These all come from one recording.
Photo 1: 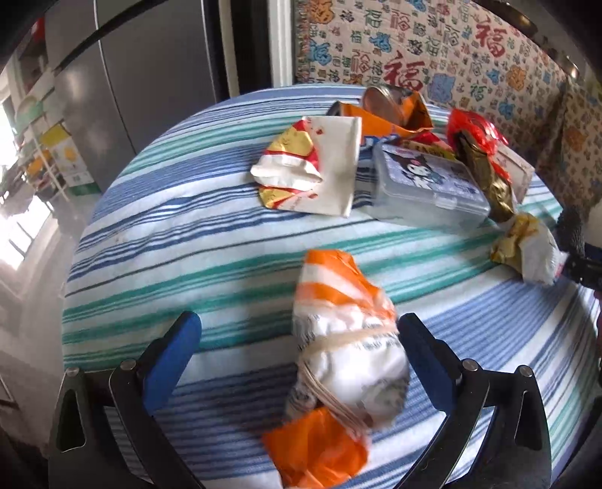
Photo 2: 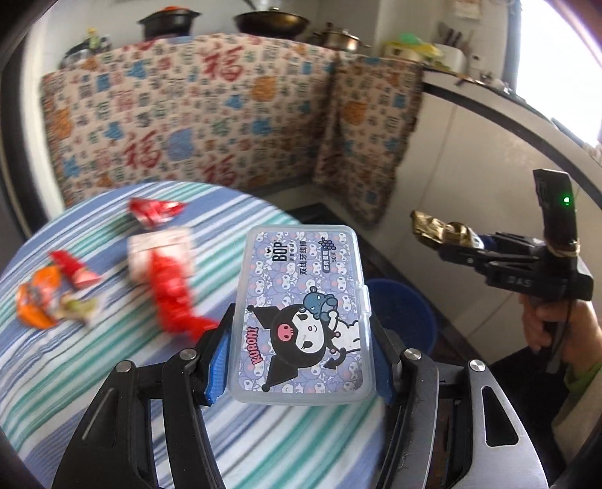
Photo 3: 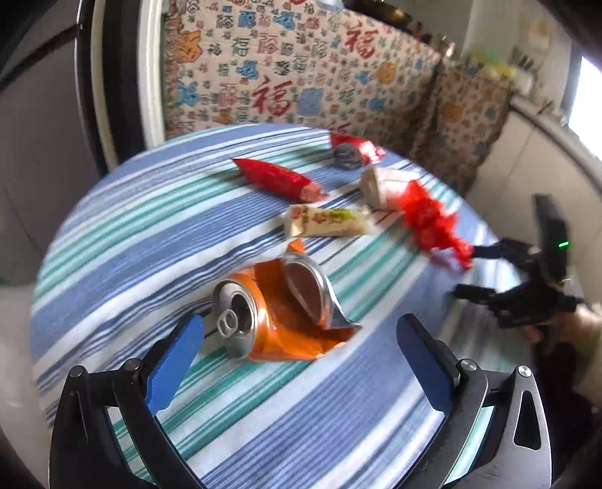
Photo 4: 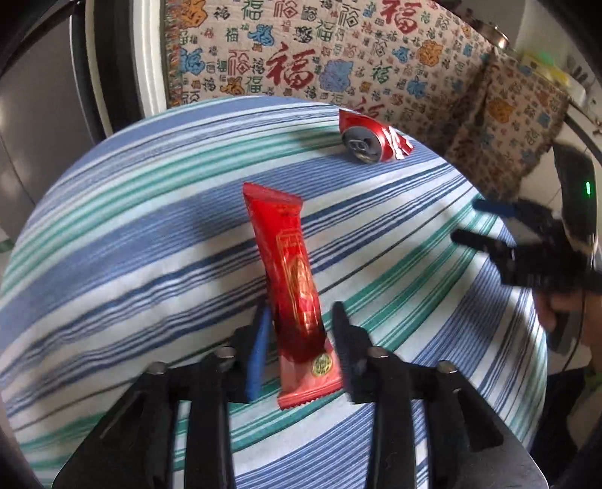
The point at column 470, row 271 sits 179 mm from the camera.
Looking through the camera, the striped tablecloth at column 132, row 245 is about 142 mm away.
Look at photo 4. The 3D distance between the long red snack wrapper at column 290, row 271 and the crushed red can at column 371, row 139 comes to 175 mm.
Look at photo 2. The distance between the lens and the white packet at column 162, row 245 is 241 mm.
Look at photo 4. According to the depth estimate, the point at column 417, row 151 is 301 mm from the camera.
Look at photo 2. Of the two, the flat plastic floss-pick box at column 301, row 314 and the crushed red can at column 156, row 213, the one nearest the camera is the flat plastic floss-pick box.
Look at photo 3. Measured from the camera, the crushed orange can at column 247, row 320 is 124 mm away.
